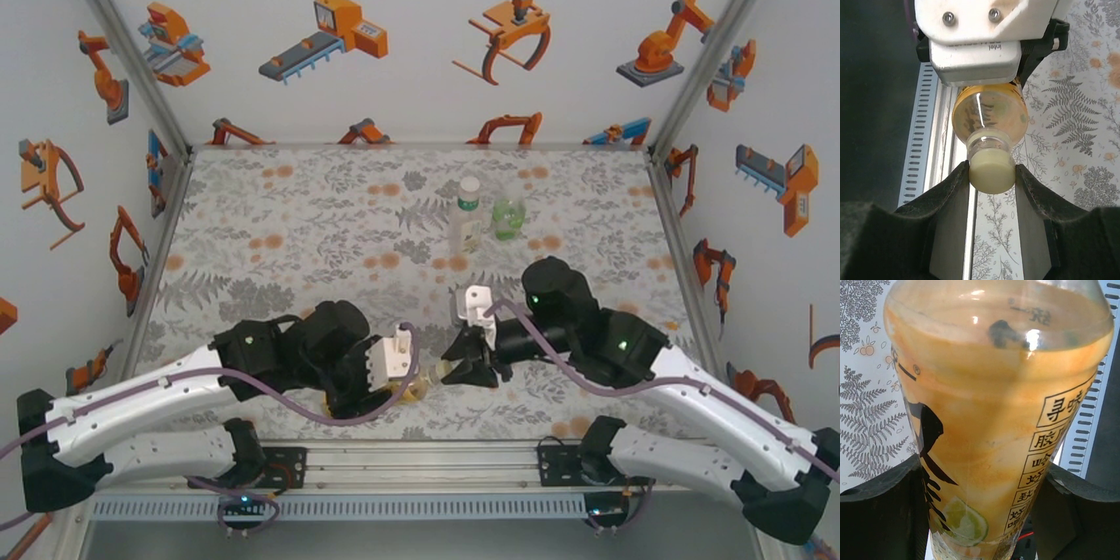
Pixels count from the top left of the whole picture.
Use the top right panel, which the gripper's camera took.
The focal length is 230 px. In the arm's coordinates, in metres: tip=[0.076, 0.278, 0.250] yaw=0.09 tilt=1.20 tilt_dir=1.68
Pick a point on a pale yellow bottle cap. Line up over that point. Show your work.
Pale yellow bottle cap: pixel (991, 178)
Where the gripper would land: (992, 168)
Offset right in the picture ≈ 0.000 m
Offset up in the picture ≈ -0.008 m
Picture right, in the arm's axes = (cos(yaw), sin(yaw)) = (cos(0.09), sin(0.09)) = (0.996, 0.090)
Picture up, in the arm's axes = (-sin(yaw), cos(yaw)) = (-0.090, 0.996)
Move = offset right · picture right + offset up · picture up = 0.000 · (0.996, 0.090) + (-0.008) · (-0.090, 0.996) = (0.001, -0.008) m
Target = tip + move = (0.076, 0.278) + (0.001, -0.008) = (0.077, 0.270) m
Length of the move = √(0.001² + (-0.008)²) = 0.008 m
Lined up to begin with (within 0.02 m)? 0.008 < 0.02, so yes
